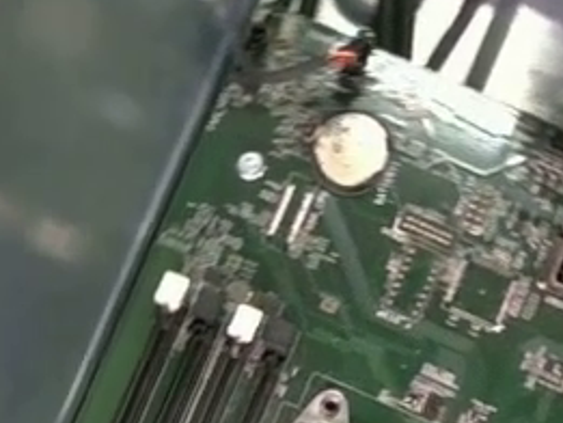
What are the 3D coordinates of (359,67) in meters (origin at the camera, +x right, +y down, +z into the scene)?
(0.021, -0.037, 0.231)

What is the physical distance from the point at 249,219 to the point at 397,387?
0.062 metres

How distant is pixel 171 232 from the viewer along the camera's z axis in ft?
0.793

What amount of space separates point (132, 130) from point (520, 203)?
109 millimetres

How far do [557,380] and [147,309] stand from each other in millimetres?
116

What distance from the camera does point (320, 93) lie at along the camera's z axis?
24.6 cm

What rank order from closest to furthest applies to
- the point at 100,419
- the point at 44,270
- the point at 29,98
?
the point at 29,98 → the point at 44,270 → the point at 100,419

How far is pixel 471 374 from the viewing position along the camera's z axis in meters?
0.232

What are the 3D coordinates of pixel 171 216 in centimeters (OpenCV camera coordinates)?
(-3.0, 0.2, 24.2)

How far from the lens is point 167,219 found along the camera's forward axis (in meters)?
0.242

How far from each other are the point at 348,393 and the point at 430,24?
0.113m

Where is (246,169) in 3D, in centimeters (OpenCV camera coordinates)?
(-0.9, -1.1, 24.2)

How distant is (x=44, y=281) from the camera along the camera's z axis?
177 mm

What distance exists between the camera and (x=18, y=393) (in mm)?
188

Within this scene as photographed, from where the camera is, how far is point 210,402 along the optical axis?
0.231 m

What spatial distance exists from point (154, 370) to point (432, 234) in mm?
85

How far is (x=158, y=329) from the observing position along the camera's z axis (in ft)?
0.762

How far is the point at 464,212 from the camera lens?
9.41 inches

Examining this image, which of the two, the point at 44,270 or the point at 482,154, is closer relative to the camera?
the point at 44,270

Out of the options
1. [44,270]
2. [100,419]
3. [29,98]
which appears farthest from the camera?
[100,419]

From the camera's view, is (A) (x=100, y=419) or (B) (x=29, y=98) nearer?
(B) (x=29, y=98)

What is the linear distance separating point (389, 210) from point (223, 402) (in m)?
0.070
